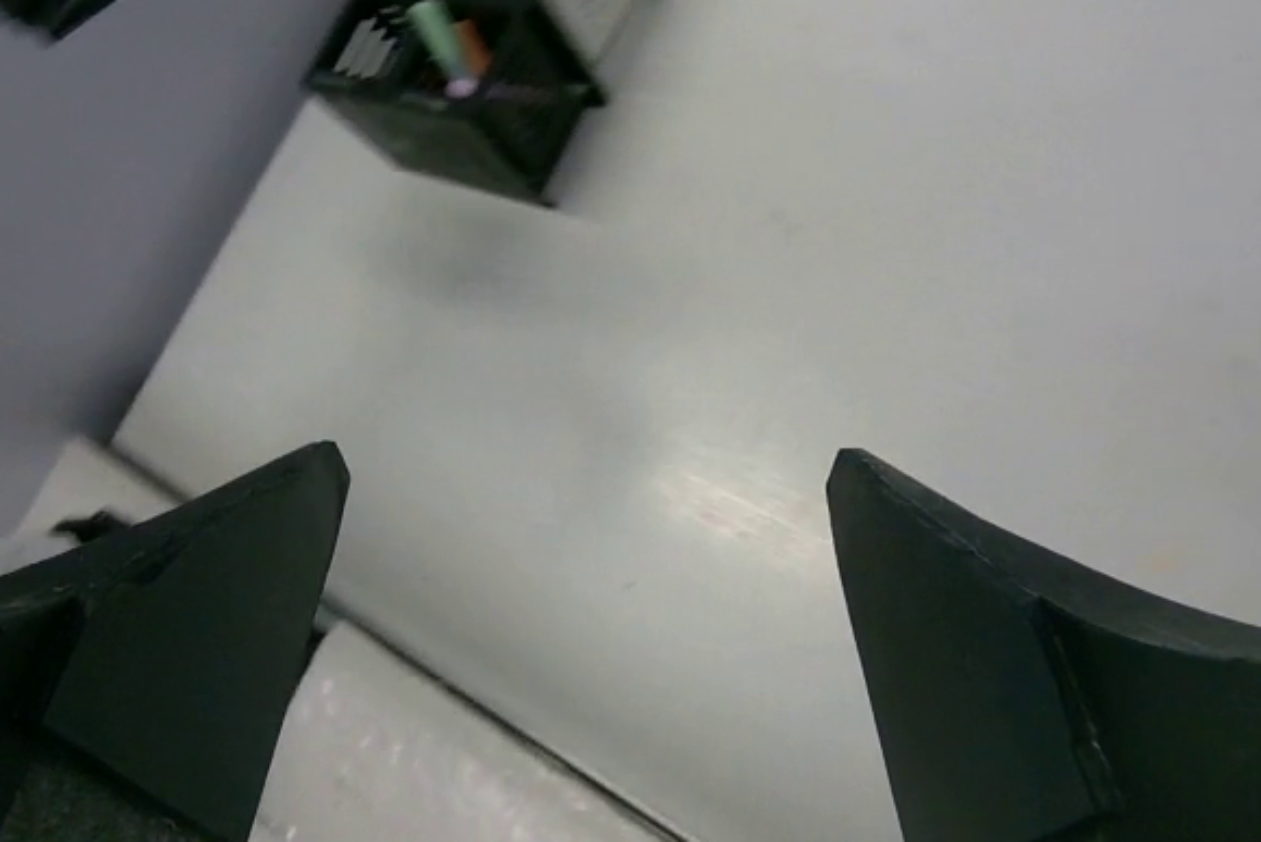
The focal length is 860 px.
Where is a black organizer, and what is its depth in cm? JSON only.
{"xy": [496, 140], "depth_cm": 62.8}
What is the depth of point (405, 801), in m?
0.567
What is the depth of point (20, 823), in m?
0.072
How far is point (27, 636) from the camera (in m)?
0.072
